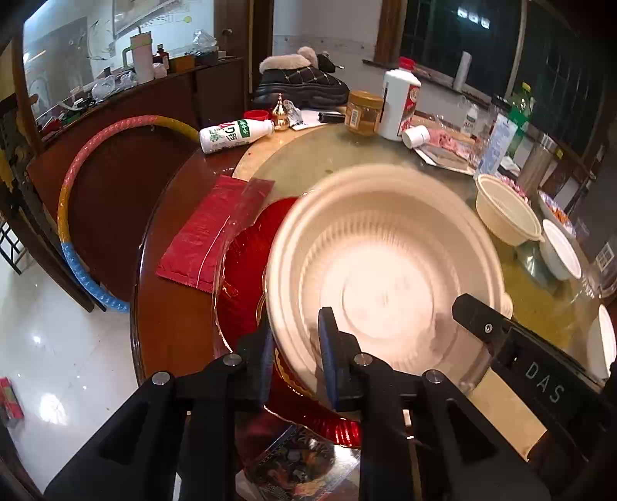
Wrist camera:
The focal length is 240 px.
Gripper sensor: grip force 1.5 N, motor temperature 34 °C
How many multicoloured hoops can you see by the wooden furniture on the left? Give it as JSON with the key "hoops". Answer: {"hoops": 1}
Is the large beige bowl at 386,278 at a shallower depth than the red cloth at 208,235? Answer: yep
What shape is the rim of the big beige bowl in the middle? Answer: Round
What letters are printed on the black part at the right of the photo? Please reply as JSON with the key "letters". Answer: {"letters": "DAS"}
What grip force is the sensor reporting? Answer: 1.5 N
Which one is closer to the lens, the spot at 301,85 or pixel 327,286, in this image? Answer: pixel 327,286
How far back from the lens is pixel 302,115? Answer: 51.9 cm
